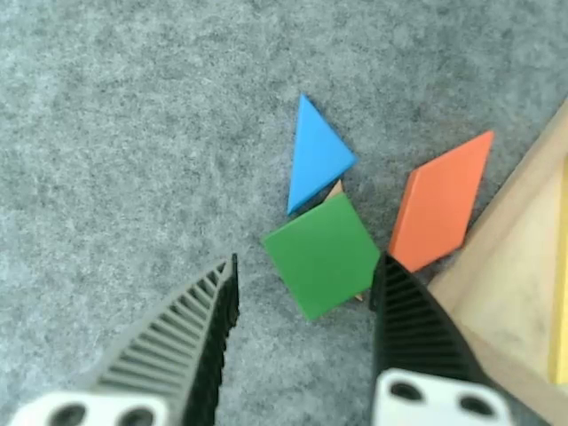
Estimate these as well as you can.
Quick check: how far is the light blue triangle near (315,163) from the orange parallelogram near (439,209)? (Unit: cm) 4.7 centimeters
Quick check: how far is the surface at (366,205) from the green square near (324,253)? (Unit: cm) 2.9 centimeters
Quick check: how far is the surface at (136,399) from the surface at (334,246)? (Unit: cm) 7.9 centimeters
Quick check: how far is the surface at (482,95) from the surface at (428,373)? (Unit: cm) 11.5 centimeters
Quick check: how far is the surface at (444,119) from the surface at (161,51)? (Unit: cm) 10.7 centimeters
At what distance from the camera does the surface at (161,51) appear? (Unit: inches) 5.8 inches
